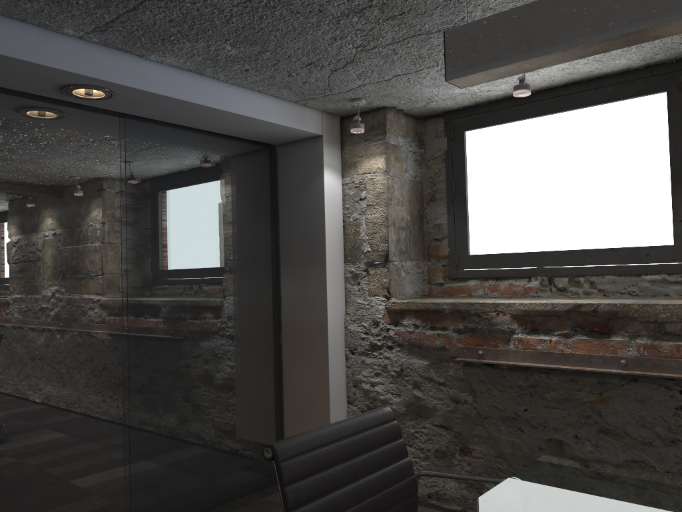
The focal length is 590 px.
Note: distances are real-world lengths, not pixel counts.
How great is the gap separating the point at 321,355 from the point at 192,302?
2.56 ft

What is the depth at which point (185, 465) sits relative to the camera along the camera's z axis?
3004 millimetres

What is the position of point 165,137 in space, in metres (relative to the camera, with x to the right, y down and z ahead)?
(-0.89, -0.60, 3.00)

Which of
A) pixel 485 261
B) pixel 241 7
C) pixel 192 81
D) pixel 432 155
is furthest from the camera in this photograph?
pixel 432 155

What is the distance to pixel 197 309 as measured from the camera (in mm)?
3102

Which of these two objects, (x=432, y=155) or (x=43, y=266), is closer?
(x=43, y=266)

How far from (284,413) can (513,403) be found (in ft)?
4.58

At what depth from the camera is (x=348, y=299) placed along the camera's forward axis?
11.2 feet

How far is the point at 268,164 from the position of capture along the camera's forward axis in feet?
11.6

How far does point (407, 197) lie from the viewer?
3.38 meters

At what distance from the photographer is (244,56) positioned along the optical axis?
2.50 metres

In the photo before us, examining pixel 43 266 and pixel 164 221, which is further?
pixel 164 221

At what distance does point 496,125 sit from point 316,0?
1.56 metres

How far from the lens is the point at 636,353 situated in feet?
7.92

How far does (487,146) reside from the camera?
3.30 meters

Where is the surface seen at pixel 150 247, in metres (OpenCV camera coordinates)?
(-0.94, -0.04, 2.91)

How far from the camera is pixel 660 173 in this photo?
274cm

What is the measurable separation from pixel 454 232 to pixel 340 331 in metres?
0.87

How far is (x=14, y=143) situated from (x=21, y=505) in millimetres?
1495

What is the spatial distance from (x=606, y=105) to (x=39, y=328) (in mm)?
2814

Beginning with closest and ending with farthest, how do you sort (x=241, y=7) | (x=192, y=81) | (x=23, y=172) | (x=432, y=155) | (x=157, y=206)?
(x=241, y=7)
(x=23, y=172)
(x=192, y=81)
(x=157, y=206)
(x=432, y=155)

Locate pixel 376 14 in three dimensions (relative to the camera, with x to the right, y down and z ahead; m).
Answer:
(0.13, -0.87, 2.14)

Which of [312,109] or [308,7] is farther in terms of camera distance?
[312,109]
